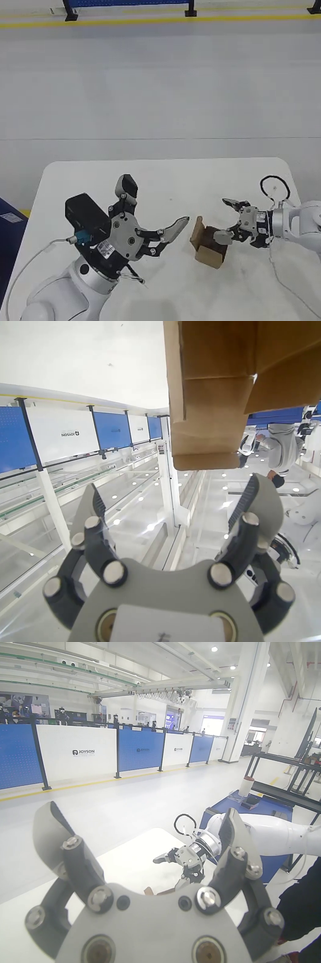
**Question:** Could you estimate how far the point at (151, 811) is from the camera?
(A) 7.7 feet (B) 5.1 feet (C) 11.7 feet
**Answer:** A

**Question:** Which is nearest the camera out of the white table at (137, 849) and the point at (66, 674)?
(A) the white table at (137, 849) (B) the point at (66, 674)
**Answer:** A

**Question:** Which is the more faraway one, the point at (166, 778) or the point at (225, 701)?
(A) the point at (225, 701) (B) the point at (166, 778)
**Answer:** A

